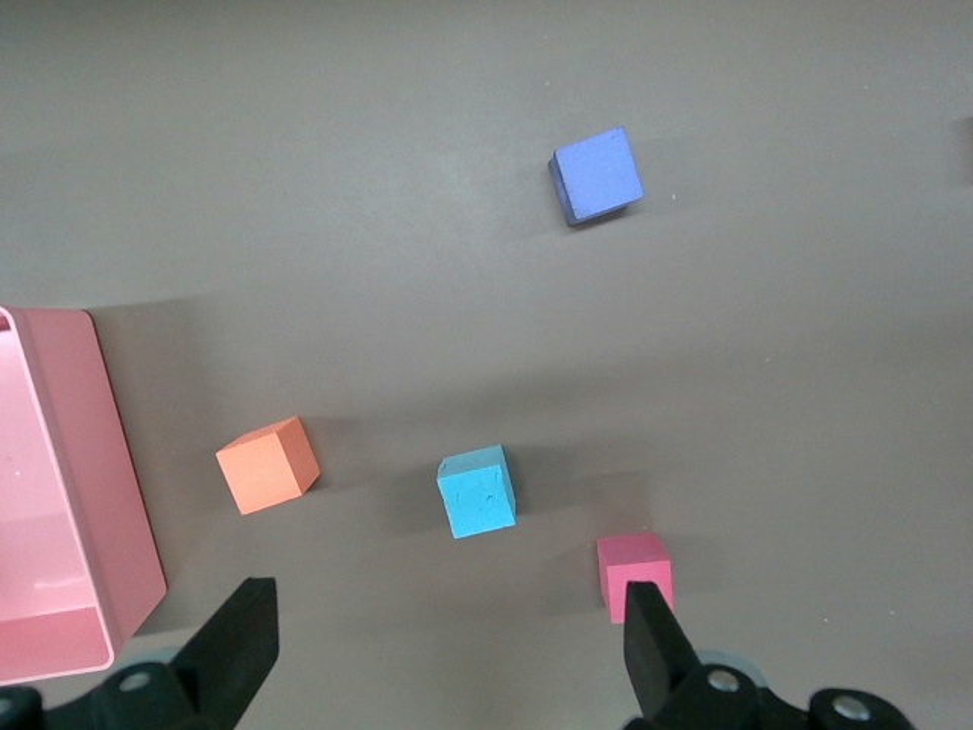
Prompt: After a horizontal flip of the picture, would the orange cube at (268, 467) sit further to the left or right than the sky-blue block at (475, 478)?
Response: Right

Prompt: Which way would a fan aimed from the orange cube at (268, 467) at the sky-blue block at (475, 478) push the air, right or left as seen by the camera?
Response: Right

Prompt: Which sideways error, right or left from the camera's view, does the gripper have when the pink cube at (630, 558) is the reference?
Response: Left

